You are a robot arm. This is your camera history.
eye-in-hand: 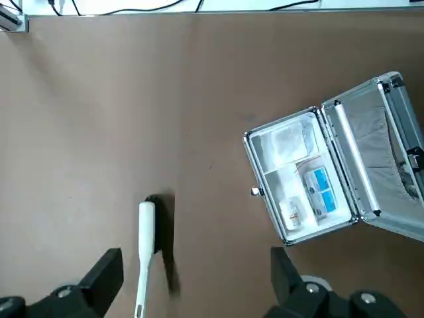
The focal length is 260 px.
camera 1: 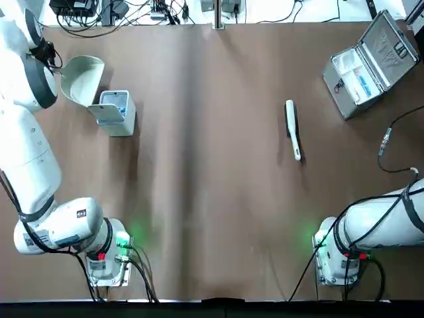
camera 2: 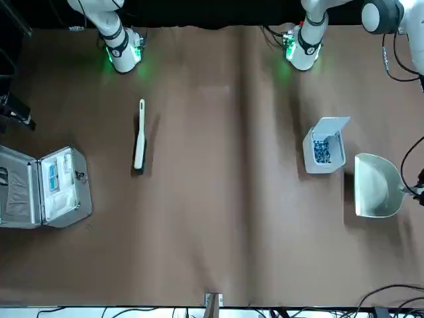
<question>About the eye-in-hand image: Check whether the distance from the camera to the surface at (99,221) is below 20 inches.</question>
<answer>No</answer>
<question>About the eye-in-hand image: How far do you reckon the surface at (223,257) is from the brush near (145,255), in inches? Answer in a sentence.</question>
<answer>The actual distance between the surface at (223,257) and the brush near (145,255) is close to 7.5 inches.</answer>
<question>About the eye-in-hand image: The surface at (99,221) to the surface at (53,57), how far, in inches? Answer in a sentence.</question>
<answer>The direct distance between the surface at (99,221) and the surface at (53,57) works out to 17.5 inches.</answer>
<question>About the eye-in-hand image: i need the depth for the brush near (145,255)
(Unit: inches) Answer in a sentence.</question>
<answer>The brush near (145,255) is at a depth of 23.8 inches.</answer>
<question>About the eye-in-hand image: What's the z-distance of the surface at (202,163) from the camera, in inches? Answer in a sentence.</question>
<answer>The surface at (202,163) has a depth from the camera of 25.3 inches.</answer>
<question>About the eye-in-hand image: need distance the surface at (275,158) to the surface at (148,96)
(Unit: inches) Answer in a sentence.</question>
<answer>Measured point to point, the surface at (275,158) and the surface at (148,96) are 13.8 inches apart.</answer>
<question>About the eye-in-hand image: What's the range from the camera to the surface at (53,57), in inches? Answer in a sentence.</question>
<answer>Seen from the camera, the surface at (53,57) lies at a depth of 26.1 inches.</answer>
